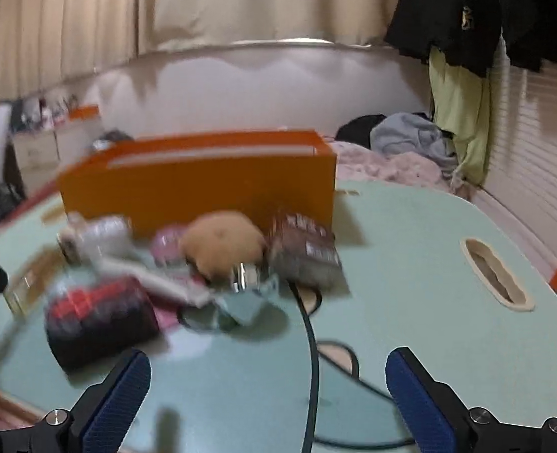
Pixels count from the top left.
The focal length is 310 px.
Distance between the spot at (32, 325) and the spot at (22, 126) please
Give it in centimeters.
212.8
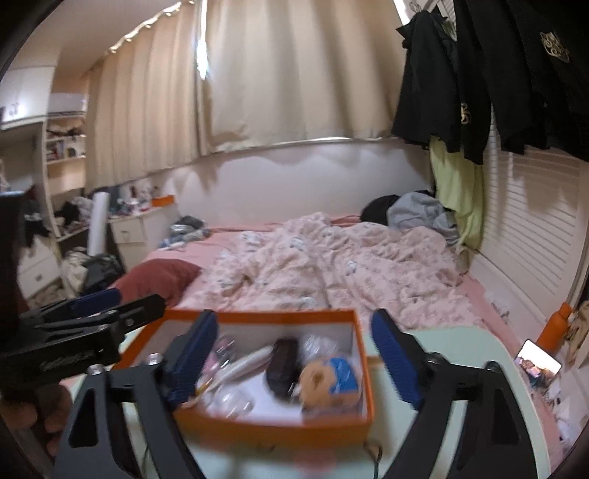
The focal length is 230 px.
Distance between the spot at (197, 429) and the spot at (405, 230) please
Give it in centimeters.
124.5
